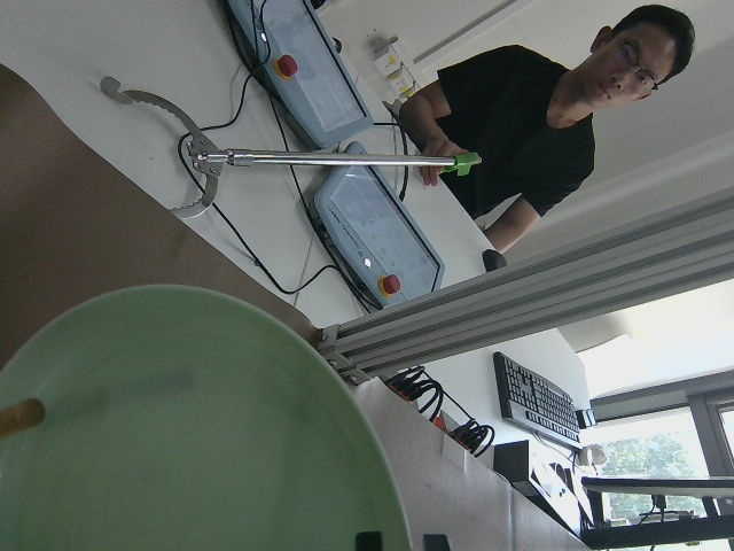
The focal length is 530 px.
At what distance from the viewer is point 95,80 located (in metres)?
0.554

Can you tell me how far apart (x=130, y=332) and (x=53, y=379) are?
0.105 feet

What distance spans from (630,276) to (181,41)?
1.973 ft

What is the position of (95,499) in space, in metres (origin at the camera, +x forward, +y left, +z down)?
(0.207, 0.106, 0.087)

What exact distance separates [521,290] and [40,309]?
33.5cm

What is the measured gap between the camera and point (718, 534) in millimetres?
988

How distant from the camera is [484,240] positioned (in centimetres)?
136.6

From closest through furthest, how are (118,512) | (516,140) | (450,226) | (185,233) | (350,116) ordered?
1. (118,512)
2. (185,233)
3. (350,116)
4. (450,226)
5. (516,140)

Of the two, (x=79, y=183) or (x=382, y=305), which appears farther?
(x=382, y=305)

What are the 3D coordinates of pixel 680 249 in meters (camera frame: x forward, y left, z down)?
(0.363, -0.214, -0.019)

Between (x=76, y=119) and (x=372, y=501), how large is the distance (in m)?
0.486

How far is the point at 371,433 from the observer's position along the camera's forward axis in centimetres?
21.6

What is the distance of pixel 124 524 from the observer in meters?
0.207

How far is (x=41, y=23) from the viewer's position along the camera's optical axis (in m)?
0.522

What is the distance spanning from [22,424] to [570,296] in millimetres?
360

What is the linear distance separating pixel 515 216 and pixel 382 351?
3.482 ft

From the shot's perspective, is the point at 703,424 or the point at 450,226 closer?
the point at 450,226

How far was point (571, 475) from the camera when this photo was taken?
1.168m

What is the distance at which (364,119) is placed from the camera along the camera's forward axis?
0.953 metres

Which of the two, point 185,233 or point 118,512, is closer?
point 118,512

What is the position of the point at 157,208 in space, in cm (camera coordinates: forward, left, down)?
(43.0, 16.9, -5.6)

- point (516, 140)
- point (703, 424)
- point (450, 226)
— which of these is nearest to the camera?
point (450, 226)

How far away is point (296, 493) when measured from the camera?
21.6 centimetres
